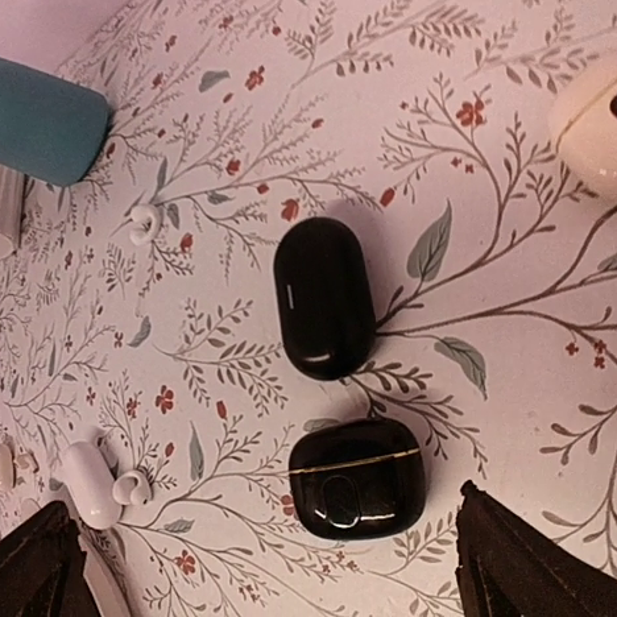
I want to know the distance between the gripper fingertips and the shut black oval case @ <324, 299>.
Distance is 3.6 inches.

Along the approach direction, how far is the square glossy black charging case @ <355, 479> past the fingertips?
1.6 inches in the pointing direction.

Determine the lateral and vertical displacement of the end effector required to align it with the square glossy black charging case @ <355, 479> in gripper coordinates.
Move 1.2 inches right and 1.2 inches down.

